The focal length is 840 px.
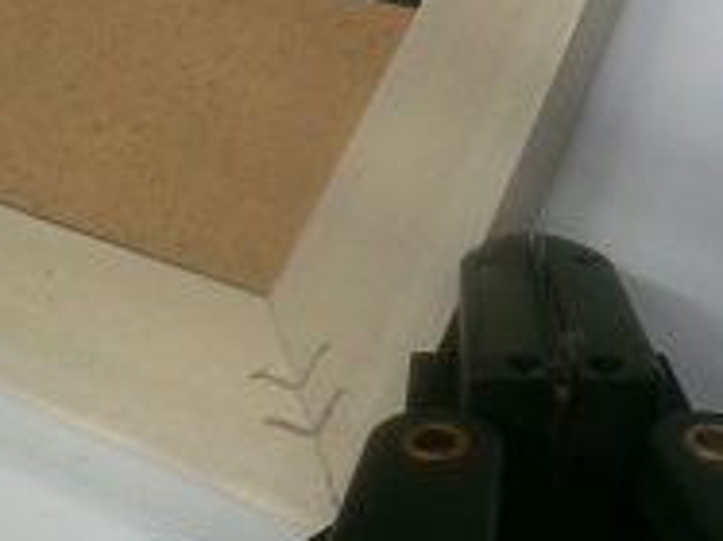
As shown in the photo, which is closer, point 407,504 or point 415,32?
point 407,504

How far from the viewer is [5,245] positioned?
140mm

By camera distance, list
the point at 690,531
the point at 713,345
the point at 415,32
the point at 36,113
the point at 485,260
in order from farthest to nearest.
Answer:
the point at 36,113 → the point at 415,32 → the point at 713,345 → the point at 485,260 → the point at 690,531

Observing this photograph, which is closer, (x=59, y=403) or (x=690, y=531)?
(x=690, y=531)

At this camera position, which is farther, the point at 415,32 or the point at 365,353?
the point at 415,32

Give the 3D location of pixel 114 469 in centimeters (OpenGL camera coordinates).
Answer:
(-3.1, -2.6, -11.1)

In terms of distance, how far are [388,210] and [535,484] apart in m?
0.05

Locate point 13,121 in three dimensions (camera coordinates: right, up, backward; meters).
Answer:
(-0.067, 0.029, -0.169)

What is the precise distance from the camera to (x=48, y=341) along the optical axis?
0.401 ft

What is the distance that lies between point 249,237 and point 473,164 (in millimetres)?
38

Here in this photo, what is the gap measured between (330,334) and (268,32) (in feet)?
0.25

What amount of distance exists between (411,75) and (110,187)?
0.185 ft

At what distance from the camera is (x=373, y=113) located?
0.435 feet

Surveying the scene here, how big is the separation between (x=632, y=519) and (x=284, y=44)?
11.2 cm

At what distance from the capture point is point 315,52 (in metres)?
0.15

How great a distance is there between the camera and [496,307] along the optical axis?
0.09 m

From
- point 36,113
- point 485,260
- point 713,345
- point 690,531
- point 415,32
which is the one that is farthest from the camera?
point 36,113

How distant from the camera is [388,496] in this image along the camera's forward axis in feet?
0.21

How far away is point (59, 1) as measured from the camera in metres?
0.18

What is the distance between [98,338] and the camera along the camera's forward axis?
0.12 m

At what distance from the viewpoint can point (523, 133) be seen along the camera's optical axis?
11.3 centimetres

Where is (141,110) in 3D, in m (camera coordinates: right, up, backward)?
(-0.040, 0.030, -0.160)
